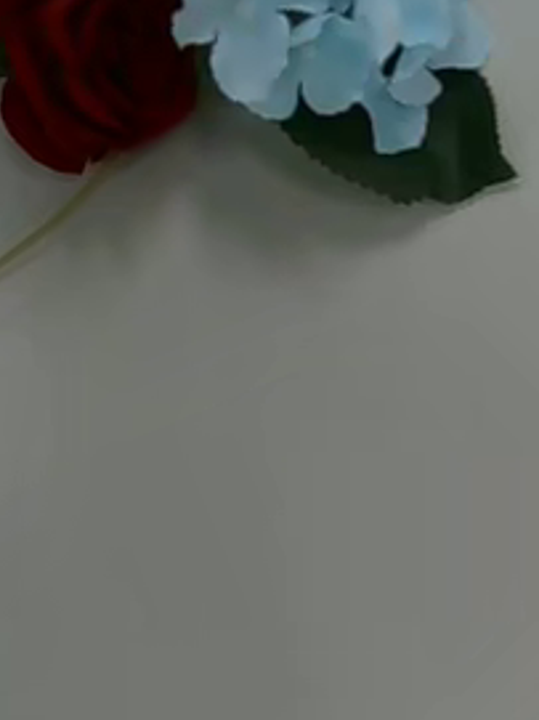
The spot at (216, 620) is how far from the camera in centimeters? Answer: 37.0
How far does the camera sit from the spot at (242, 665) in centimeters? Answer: 35.9
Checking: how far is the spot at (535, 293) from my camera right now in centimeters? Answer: 36.9
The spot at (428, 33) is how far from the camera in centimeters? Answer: 39.1
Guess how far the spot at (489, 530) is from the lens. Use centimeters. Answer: 34.1
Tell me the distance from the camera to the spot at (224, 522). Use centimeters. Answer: 38.4
